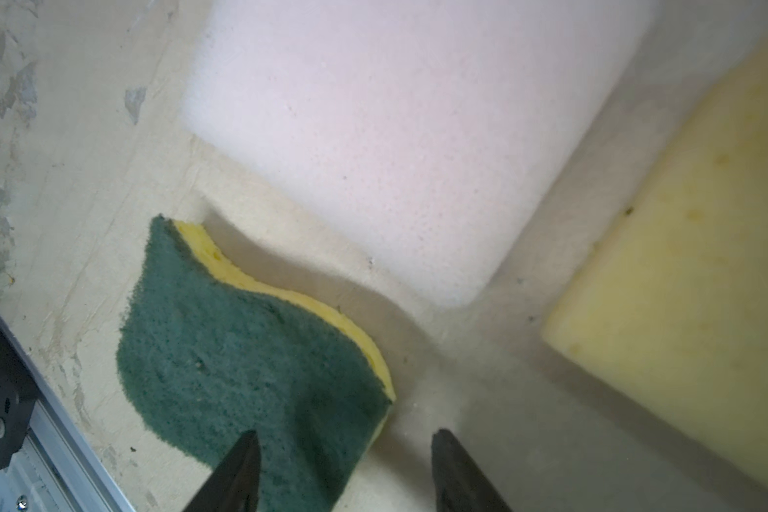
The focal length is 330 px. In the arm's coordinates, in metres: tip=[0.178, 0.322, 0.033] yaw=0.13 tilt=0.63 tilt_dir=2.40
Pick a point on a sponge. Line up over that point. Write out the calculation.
Sponge: pixel (235, 355)
Spot straight below the gripper: (356, 445)
Gap right in the picture ≈ -0.045 m
Gap up in the picture ≈ 0.021 m
Picture right, in the arm's axes = (cos(yaw), sin(yaw)) = (cos(0.13), sin(0.13)) = (0.992, 0.130)
Picture up, in the arm's axes = (-sin(yaw), cos(yaw)) = (-0.130, 0.992)
Move = gap right × picture right + gap up × picture up = -0.045 × (0.992, 0.130) + 0.021 × (-0.130, 0.992) = (-0.047, 0.015) m
Goal = tip + move = (0.178, 0.322) + (-0.047, 0.015) = (0.131, 0.337) m
Length of the move = √((-0.047)² + 0.015²) = 0.049 m
Lined up before moving (within 0.02 m)? 0.049 ≥ 0.02, so no
